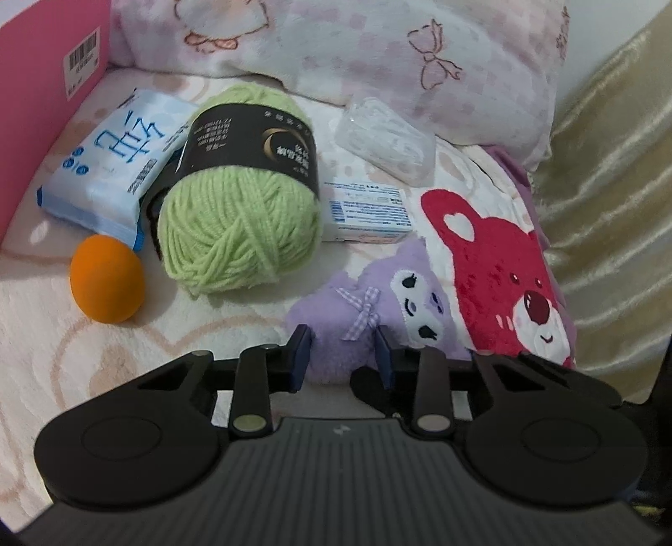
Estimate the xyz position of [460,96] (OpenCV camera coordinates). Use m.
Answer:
(0.130, -0.176, 0.289)

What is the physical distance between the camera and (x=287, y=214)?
0.414ft

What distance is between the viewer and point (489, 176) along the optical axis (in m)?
0.358

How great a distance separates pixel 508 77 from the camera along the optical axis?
0.283m

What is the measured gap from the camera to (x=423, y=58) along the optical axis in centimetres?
25.5

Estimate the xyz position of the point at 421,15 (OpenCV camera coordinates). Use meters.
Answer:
(0.080, -0.240, 0.232)

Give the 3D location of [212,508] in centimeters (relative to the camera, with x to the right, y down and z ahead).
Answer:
(-2.1, 4.1, 3.5)

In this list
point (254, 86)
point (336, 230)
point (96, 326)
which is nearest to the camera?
point (96, 326)

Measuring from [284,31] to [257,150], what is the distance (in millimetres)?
175

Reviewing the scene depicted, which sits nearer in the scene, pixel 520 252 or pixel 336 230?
pixel 336 230

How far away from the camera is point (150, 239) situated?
0.503 feet

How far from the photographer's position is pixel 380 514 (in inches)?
1.46

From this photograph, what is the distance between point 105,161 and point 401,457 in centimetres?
19.4

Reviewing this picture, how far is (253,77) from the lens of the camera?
0.796 ft

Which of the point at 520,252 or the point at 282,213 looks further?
the point at 520,252

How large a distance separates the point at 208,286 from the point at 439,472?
0.114 metres

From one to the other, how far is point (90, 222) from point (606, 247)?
0.773 m

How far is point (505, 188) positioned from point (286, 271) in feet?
1.087

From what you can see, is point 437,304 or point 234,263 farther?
point 437,304

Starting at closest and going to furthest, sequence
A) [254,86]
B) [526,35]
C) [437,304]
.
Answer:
[254,86] → [437,304] → [526,35]

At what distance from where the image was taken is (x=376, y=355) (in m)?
0.135

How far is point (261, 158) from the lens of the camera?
0.128 m

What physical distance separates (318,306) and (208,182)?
82mm
